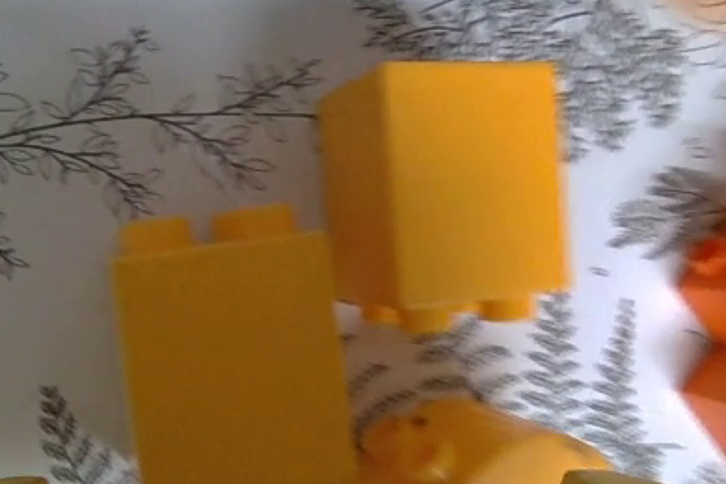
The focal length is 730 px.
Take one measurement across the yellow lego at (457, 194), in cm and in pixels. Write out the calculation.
True size ≈ 4.1 cm
Edges: (327, 203), (559, 187)
Size in pixels = √((559 − 327)² + (203 − 187)²) = 233 px
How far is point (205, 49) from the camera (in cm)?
13.4
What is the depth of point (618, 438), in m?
0.162
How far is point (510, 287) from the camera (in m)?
0.117
